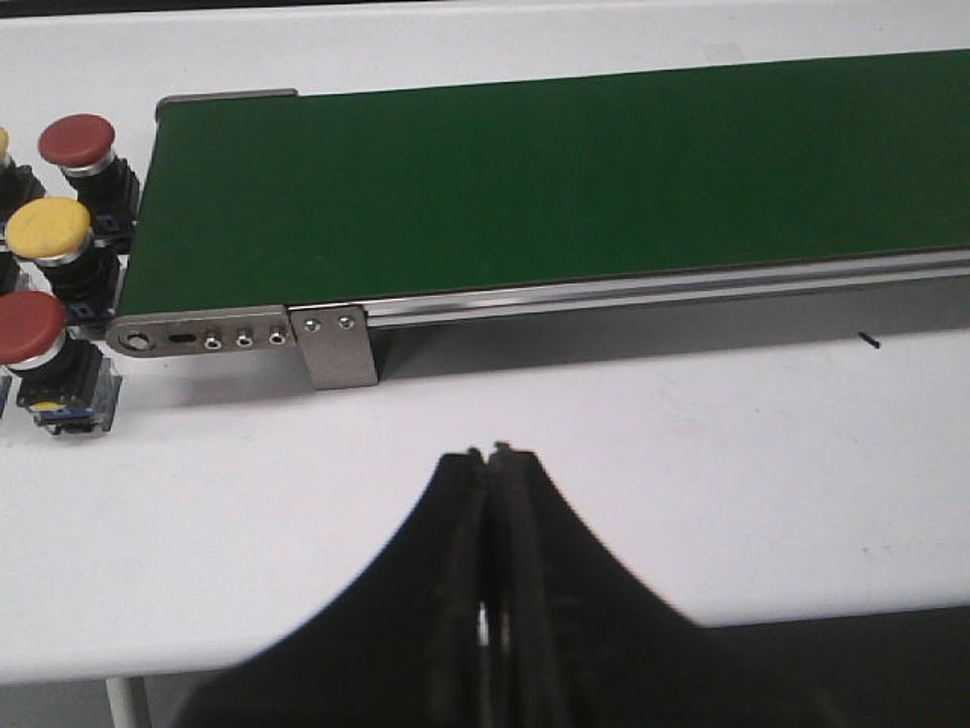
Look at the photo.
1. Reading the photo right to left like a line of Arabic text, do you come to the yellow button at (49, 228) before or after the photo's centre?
After.
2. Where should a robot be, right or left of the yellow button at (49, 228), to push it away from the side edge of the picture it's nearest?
Left.
